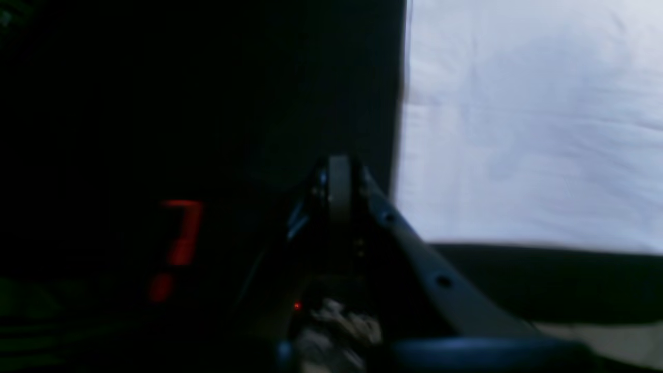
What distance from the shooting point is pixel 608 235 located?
0.657ft

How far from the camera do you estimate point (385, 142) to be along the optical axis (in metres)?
0.24

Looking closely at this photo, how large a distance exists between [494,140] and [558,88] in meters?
0.07

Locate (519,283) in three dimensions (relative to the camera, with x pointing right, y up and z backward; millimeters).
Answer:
(132, -68, -202)

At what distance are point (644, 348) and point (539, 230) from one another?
0.10m

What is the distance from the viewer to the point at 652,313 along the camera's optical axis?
0.18m

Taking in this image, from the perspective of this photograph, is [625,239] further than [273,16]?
No

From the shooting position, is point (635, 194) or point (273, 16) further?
point (273, 16)

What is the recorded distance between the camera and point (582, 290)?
7.67 inches

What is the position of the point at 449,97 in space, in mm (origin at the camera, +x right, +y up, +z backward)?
(98, 81, -245)

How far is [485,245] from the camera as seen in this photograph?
0.693ft

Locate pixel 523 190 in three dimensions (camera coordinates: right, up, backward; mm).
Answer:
(145, -1, -217)

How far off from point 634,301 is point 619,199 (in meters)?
0.07

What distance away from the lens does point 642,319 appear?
18.5 cm

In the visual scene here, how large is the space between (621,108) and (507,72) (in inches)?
3.54

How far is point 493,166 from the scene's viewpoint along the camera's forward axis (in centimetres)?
22.6

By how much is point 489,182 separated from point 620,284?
4.30 inches

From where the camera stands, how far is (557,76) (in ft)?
0.77

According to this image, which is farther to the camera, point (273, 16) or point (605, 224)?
point (273, 16)

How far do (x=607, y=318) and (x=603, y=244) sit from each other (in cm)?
5.0

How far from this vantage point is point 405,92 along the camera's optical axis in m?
0.25
